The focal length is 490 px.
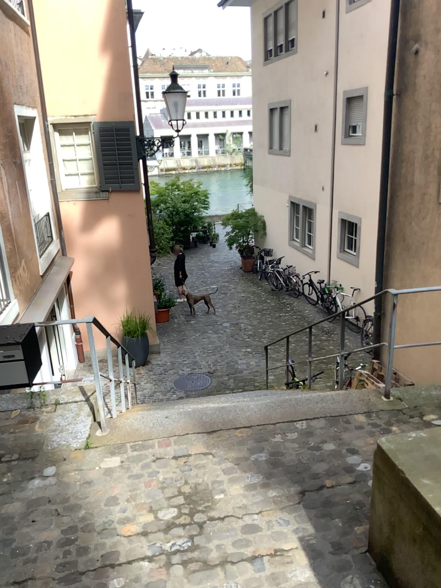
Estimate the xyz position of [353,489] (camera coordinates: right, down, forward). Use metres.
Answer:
(0.79, 1.19, 2.87)

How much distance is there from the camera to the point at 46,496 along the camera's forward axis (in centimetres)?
295

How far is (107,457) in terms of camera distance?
10.8 ft

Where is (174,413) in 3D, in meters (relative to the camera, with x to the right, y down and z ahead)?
(-0.35, 0.98, 3.79)

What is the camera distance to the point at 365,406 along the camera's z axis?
12.3ft

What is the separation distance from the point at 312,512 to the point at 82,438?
1704 millimetres

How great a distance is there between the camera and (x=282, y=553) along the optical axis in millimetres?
2473

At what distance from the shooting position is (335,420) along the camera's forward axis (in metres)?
3.60

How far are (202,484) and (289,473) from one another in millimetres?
550

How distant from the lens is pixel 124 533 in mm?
2646

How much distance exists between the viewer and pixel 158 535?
2625mm

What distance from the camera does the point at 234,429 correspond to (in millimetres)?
3551

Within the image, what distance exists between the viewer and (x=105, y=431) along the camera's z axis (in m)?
3.58

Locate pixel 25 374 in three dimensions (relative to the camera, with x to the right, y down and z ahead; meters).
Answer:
(-1.23, 0.55, 3.08)

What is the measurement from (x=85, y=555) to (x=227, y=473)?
37.9 inches
